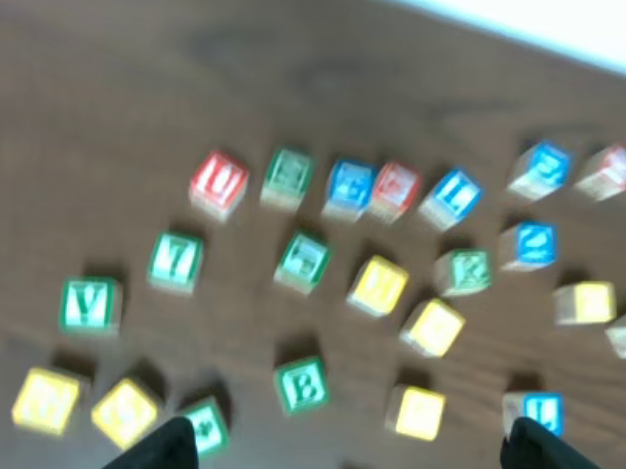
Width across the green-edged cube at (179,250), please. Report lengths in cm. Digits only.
3.2
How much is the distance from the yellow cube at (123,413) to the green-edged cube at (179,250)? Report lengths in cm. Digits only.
10.9
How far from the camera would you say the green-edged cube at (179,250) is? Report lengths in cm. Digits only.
33.8
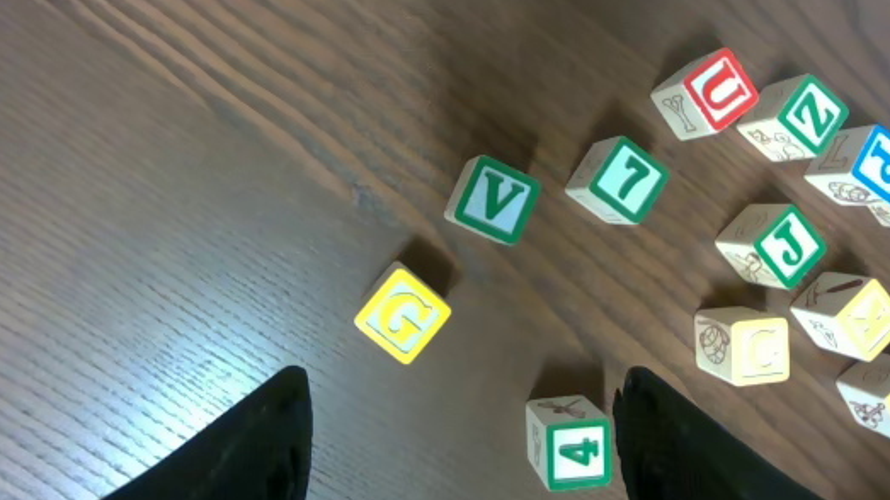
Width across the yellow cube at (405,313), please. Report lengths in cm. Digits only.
3.1
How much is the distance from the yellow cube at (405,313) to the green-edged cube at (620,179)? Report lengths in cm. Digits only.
11.0
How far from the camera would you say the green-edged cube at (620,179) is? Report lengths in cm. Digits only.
24.5
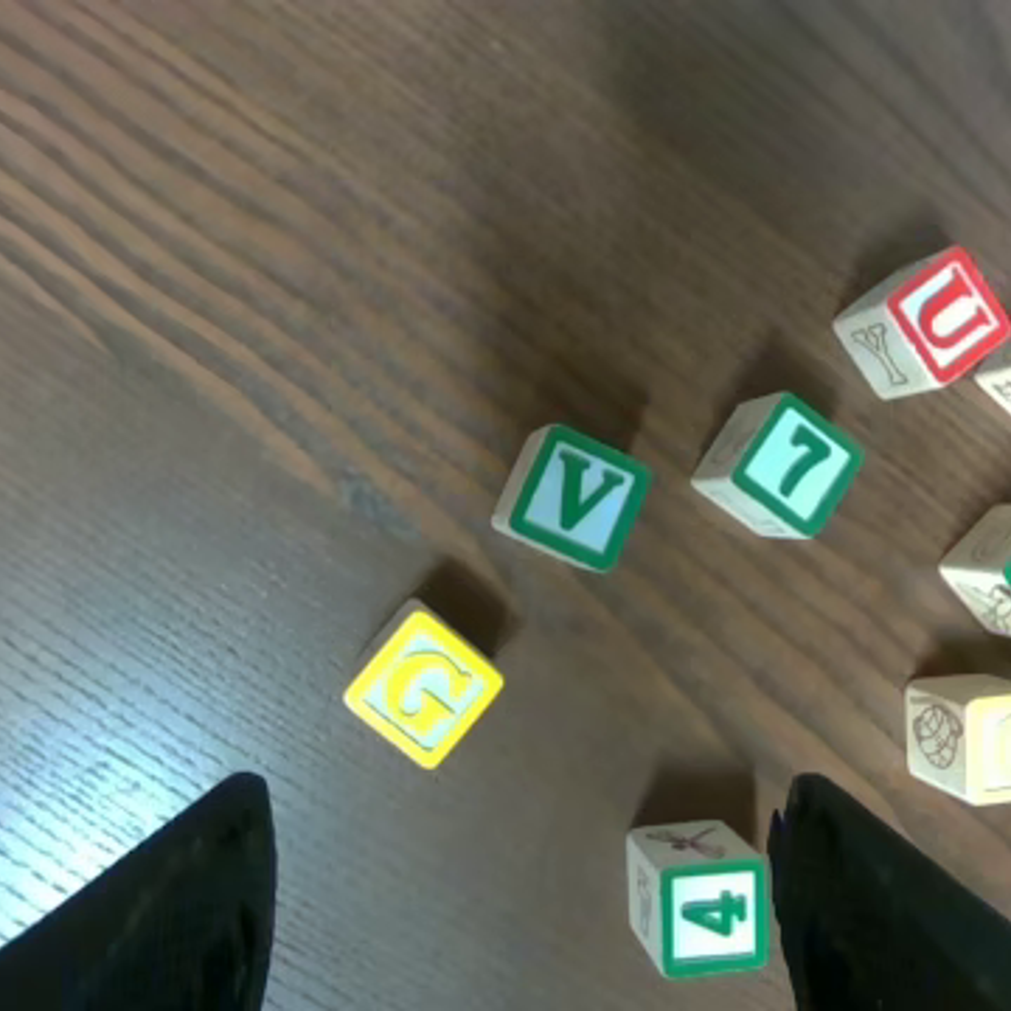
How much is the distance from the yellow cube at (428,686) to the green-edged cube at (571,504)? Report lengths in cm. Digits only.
5.9
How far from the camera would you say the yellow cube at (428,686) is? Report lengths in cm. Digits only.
22.9
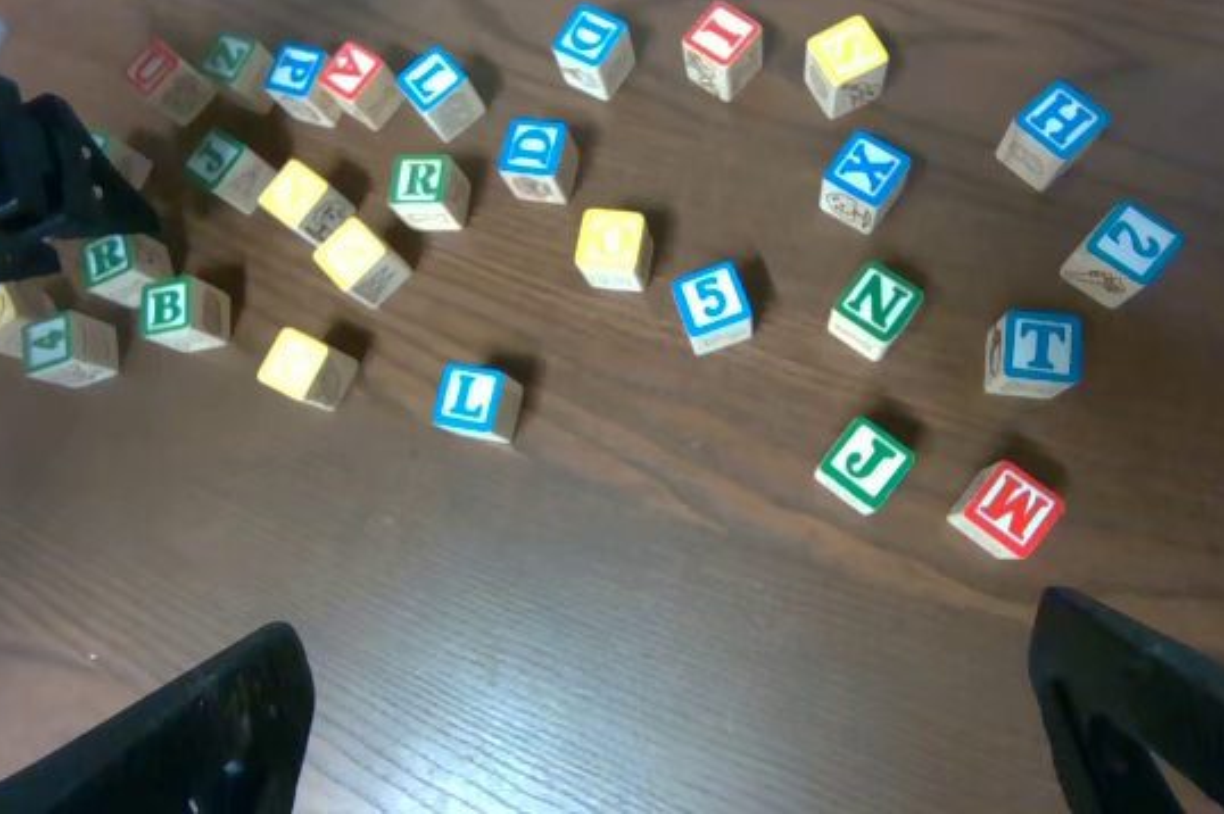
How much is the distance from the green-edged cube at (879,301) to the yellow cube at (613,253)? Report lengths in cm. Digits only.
12.5
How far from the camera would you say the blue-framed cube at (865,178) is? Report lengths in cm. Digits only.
34.1
